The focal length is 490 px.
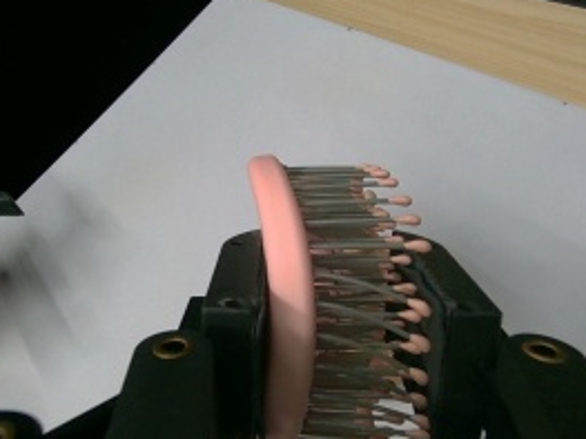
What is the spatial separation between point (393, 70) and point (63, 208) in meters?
0.342

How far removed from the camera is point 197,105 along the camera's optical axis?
1.564 ft

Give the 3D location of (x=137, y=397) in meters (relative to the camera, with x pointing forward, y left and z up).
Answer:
(0.058, 0.019, -0.022)

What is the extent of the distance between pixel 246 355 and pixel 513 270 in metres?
0.246

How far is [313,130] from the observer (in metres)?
0.397

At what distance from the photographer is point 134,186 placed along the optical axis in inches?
17.94

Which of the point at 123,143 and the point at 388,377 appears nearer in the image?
the point at 388,377

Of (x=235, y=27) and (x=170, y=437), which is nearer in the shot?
(x=170, y=437)

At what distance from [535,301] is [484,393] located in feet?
0.709

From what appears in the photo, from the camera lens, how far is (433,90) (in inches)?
14.52

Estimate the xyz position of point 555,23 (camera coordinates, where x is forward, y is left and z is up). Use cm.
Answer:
(38.3, -20.3, 15.2)

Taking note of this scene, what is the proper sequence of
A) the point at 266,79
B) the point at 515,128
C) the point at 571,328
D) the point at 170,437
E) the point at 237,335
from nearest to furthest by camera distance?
the point at 170,437
the point at 237,335
the point at 571,328
the point at 515,128
the point at 266,79

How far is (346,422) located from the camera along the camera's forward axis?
87mm

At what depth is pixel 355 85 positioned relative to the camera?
40.4 centimetres

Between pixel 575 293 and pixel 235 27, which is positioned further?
pixel 235 27

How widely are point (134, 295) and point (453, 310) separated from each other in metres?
0.351

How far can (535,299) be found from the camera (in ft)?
0.876

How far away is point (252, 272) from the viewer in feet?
0.279

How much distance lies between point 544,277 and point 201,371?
0.847 feet

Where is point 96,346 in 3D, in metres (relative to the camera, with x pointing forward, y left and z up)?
(0.377, 0.156, -0.101)

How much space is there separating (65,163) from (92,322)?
8.24 inches

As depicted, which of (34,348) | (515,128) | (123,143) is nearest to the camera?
(515,128)

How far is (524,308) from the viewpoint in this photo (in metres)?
0.267
